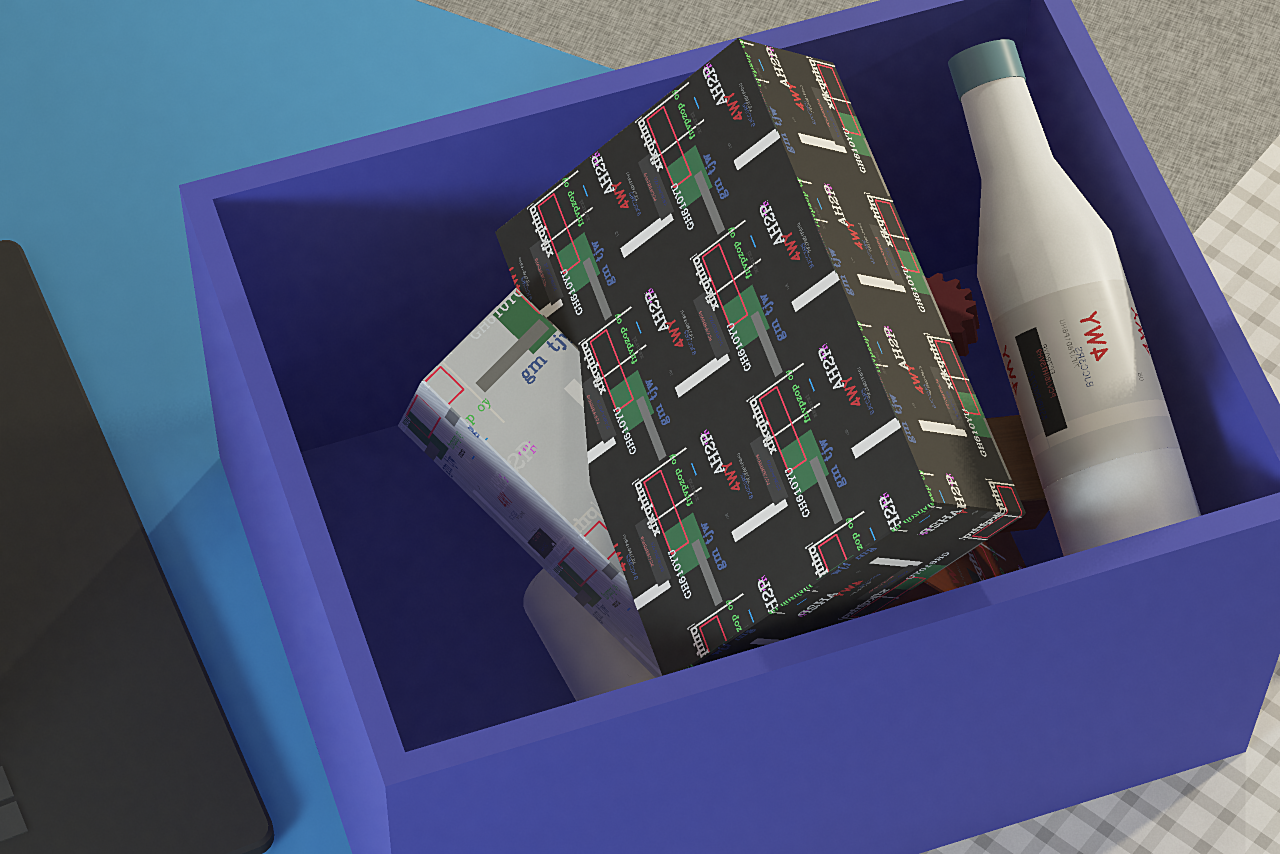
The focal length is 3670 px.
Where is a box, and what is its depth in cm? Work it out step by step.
Position in the image: (758, 363)
Edges: (640, 115), (854, 618)
Span in the image = √((854 - 640)² + (618 - 115)²) = 547 px
Physical span ≈ 22.6 cm
Distance = focal length · physical span / span in the image = 3670 · 22.6 / 547 = 151.6 cm
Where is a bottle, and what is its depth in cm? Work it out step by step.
Position in the image: (1066, 324)
Edges: (979, 45), (1132, 535)
Span in the image = √((1132 - 979)² + (535 - 45)²) = 513 px
Physical span ≈ 22.3 cm
Distance = focal length · physical span / span in the image = 3670 · 22.3 / 513 = 159.5 cm
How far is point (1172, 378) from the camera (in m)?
1.596
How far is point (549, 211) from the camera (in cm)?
154.8
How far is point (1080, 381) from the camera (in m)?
1.531
